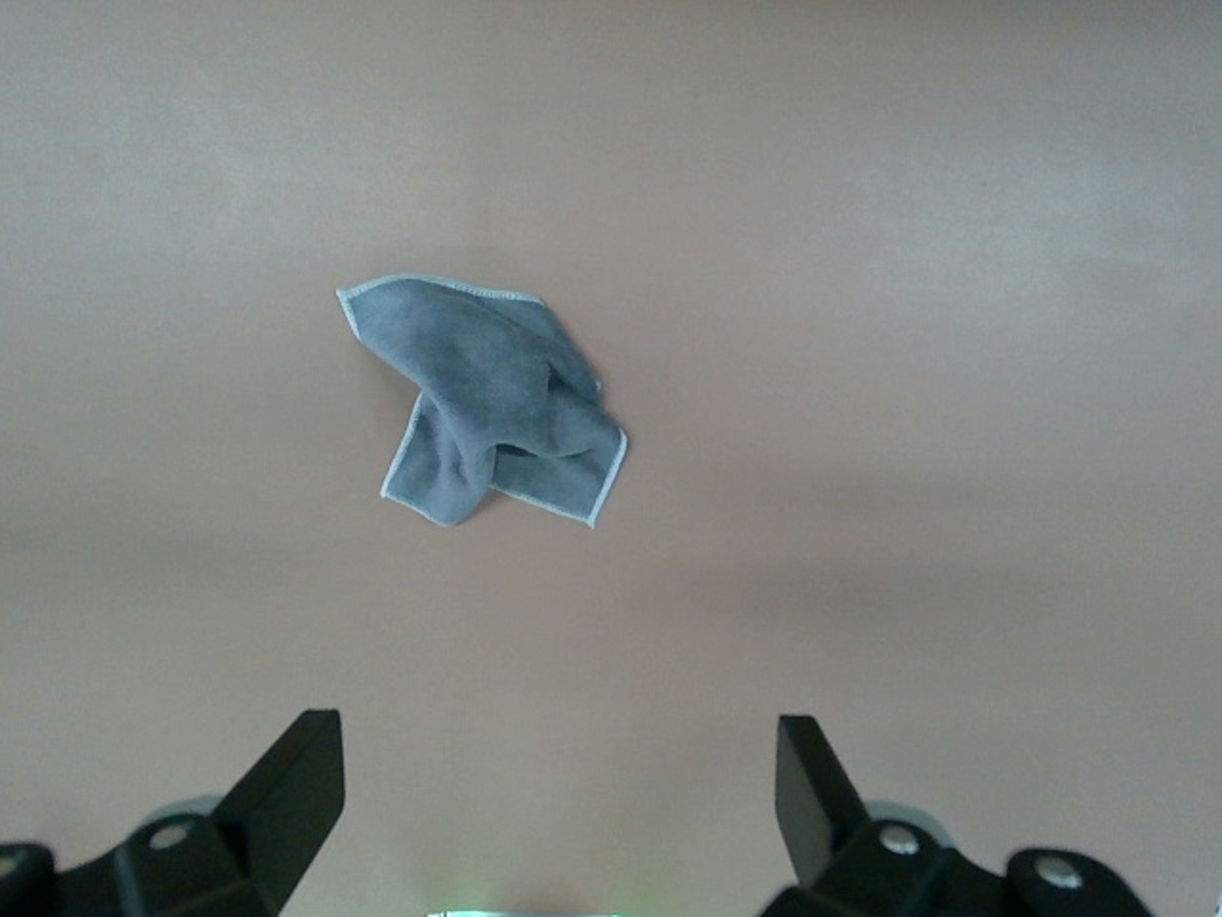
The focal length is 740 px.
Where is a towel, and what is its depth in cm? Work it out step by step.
Position in the image: (510, 419)
Endpoints: (480, 502), (483, 289)
Size in pixels = sqrt((483 - 480)**2 + (502 - 289)**2) = 213 px
True size ~ 16.0 cm
Depth = focal length * true size / size in pixels = 740 * 16.0 / 213 = 55.6 cm
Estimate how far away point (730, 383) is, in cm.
58.1
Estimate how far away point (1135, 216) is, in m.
0.567
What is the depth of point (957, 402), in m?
0.593
